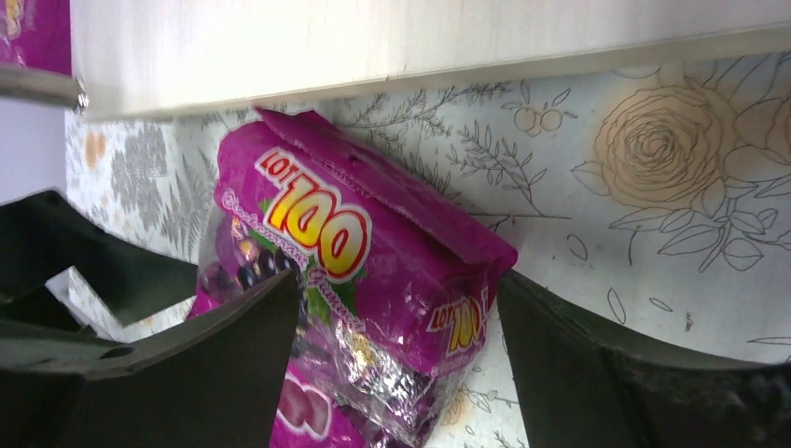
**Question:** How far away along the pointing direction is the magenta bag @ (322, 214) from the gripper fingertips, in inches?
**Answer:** about 0.7 in

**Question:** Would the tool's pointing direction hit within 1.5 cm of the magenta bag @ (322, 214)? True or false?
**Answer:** false

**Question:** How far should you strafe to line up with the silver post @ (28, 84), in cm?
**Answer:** left by 26.1 cm

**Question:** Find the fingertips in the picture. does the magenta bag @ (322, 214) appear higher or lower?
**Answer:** higher

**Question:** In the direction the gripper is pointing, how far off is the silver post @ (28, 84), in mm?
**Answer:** about 176 mm

